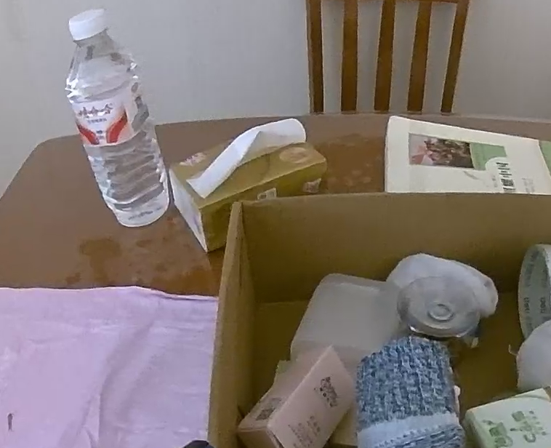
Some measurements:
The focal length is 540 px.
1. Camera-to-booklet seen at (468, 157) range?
51.3 cm
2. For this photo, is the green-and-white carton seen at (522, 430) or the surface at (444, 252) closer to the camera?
The green-and-white carton seen at (522, 430)
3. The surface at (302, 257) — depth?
37.8 cm
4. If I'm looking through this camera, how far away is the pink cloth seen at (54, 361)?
38.8 cm
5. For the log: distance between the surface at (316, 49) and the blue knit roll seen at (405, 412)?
102.2 cm
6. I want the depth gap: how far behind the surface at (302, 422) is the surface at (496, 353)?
8.8 cm
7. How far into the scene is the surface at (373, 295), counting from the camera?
34.6 cm
